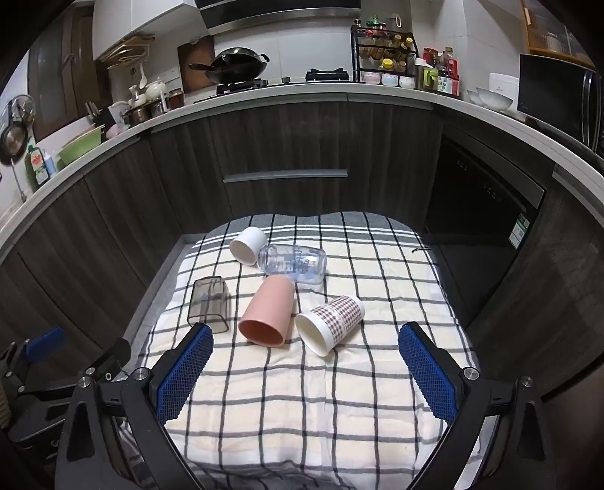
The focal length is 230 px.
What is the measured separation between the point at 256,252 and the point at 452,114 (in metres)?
0.865

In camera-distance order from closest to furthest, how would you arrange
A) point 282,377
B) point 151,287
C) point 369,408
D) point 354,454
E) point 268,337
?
point 354,454 → point 369,408 → point 282,377 → point 268,337 → point 151,287

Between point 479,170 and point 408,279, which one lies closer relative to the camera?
point 408,279

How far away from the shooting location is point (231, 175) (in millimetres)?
1027

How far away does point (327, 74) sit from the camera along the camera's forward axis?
813mm

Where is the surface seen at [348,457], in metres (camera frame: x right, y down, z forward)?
(0.057, 0.262, 0.222)

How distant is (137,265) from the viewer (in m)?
0.924

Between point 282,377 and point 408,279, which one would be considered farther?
point 408,279

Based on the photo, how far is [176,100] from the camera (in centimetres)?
107.3

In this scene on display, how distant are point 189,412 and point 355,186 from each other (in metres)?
1.029

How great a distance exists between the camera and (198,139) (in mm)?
894

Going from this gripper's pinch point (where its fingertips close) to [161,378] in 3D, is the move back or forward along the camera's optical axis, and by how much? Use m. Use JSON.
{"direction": "back", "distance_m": 0.064}

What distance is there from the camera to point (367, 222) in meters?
0.591

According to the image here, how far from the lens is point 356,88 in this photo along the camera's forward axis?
696mm

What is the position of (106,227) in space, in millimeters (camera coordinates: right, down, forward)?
(-837, -136, 706)

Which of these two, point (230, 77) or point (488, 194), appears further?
point (230, 77)

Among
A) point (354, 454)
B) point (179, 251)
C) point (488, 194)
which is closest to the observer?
point (354, 454)

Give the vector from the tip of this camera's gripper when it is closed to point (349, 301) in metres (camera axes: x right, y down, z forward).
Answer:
(0.067, 0.028, 0.225)

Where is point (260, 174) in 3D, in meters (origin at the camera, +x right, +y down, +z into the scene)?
(-0.209, -0.398, 1.020)

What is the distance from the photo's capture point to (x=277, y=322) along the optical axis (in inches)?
12.87

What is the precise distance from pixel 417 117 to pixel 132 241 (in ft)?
4.541

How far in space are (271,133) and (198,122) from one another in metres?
0.350

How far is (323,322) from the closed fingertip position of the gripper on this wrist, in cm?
19.4

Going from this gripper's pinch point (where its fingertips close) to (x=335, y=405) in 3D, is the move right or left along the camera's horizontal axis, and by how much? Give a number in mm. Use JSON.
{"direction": "right", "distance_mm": 41}

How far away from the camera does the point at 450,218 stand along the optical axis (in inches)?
31.35

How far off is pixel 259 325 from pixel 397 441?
0.284 meters

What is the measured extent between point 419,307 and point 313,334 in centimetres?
20.6
